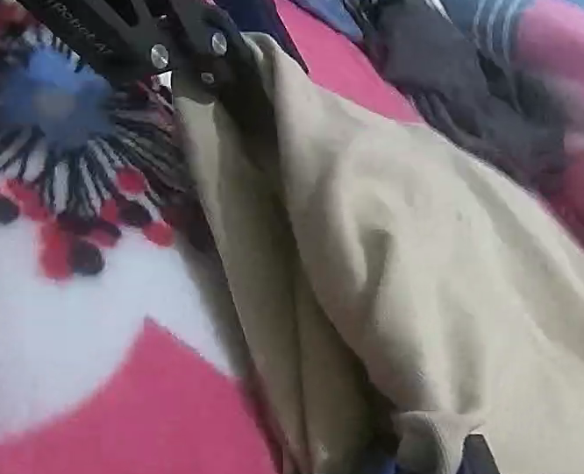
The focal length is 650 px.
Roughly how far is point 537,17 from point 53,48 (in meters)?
0.752

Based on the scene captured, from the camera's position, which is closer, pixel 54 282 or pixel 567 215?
pixel 54 282

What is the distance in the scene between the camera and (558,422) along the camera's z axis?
189 millimetres

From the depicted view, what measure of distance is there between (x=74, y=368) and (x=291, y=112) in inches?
3.69

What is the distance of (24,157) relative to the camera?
0.179 meters

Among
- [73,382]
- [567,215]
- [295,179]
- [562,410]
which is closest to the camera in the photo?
[73,382]

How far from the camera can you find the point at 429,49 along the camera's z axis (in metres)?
0.612

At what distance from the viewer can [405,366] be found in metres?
0.138

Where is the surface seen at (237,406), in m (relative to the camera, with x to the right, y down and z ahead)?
(-0.015, 0.042, 0.163)

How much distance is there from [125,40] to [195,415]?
95mm

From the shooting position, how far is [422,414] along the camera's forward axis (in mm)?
123

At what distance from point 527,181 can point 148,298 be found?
640mm

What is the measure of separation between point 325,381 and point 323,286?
0.022 metres

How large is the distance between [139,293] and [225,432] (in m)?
0.043

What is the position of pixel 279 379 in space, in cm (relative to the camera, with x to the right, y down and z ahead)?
(-0.4, 3.4, 15.8)

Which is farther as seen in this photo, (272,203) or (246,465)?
(272,203)

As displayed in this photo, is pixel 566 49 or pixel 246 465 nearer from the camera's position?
pixel 246 465

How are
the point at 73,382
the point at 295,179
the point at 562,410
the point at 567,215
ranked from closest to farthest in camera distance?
1. the point at 73,382
2. the point at 295,179
3. the point at 562,410
4. the point at 567,215

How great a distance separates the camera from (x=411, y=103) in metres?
0.596

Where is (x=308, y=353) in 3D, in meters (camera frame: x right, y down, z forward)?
(0.004, 0.027, 0.154)

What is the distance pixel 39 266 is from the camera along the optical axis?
0.156 meters

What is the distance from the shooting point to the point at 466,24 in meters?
0.873

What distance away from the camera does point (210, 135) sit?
0.199m
